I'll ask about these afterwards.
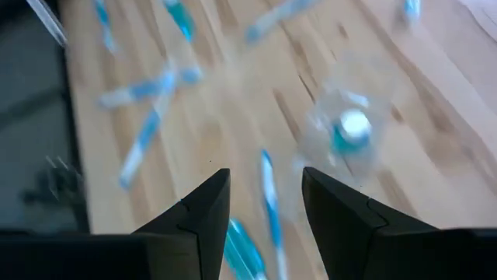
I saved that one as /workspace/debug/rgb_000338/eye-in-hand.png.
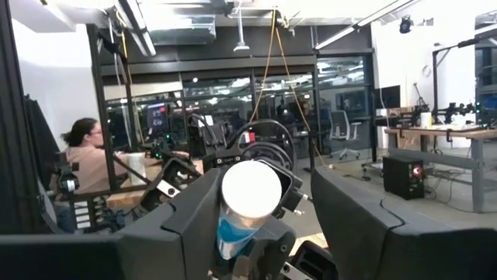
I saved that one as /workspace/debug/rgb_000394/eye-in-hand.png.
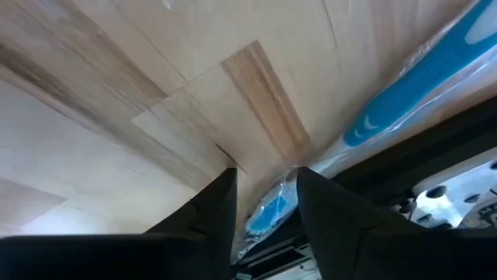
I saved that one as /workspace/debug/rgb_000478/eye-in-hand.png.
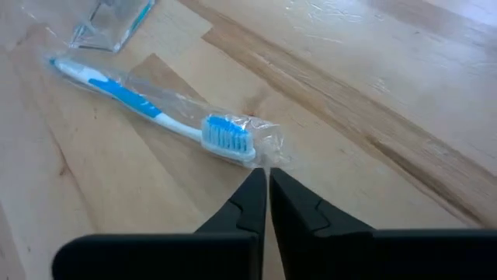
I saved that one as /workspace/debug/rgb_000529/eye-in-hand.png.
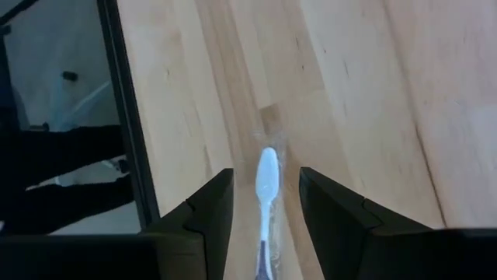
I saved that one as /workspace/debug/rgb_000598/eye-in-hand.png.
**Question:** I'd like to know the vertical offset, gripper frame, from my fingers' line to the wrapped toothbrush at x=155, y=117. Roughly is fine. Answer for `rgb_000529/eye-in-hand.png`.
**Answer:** Up: 14 mm.

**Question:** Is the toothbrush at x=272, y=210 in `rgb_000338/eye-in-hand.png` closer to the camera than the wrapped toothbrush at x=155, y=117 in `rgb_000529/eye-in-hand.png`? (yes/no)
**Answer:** No.

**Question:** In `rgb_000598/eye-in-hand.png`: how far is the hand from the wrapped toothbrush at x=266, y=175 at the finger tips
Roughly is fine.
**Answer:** ~45 mm.

